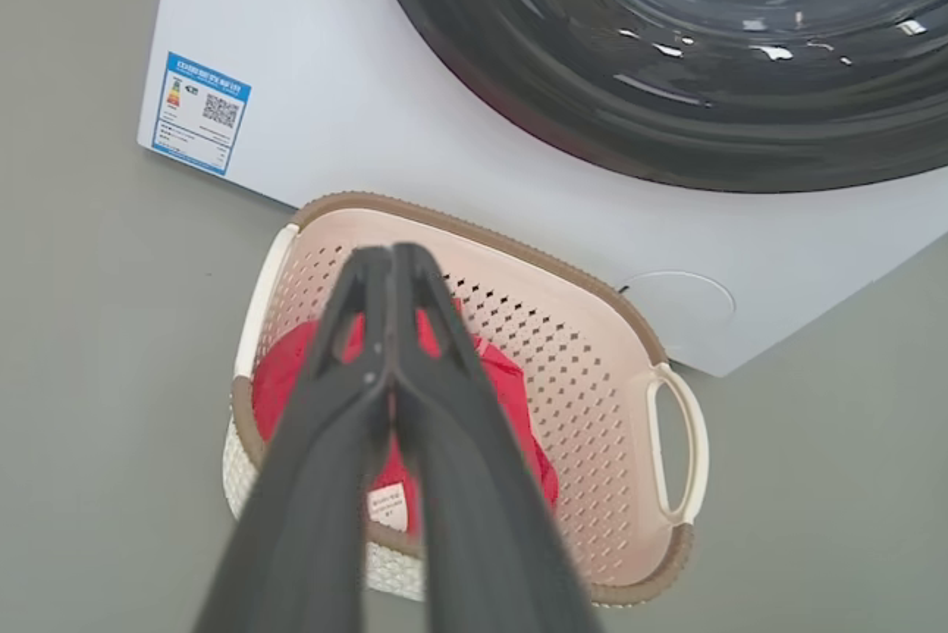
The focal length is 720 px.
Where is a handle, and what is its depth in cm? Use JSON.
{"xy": [668, 381], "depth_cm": 52.2}
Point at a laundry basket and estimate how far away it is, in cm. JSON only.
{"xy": [543, 310], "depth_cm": 59.0}
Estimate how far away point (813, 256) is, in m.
0.599
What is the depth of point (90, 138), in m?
0.678
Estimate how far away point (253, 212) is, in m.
0.691
